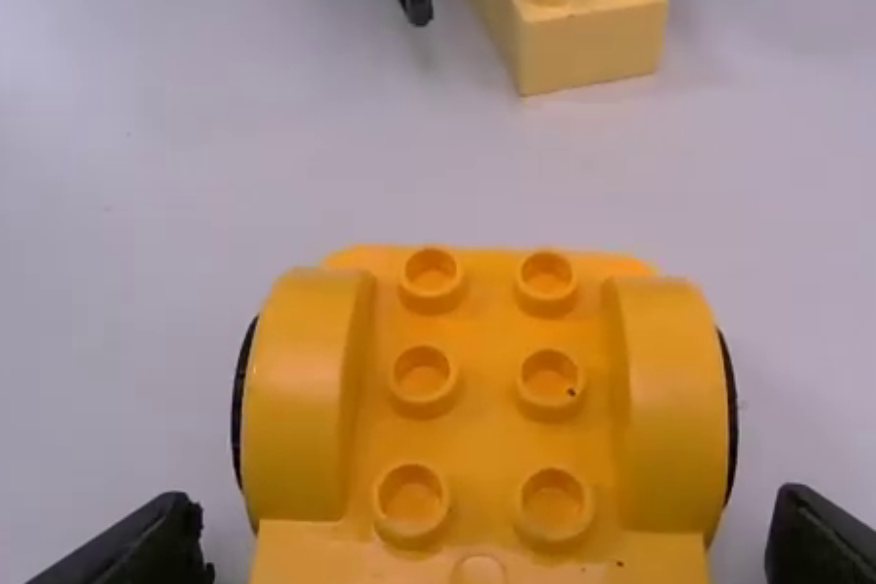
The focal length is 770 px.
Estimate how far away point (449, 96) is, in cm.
16.9
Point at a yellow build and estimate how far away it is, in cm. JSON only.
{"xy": [484, 438], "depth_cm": 8.9}
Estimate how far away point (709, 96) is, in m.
0.168
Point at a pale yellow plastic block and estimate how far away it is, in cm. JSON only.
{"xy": [570, 6], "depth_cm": 15.9}
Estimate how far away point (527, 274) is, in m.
0.106
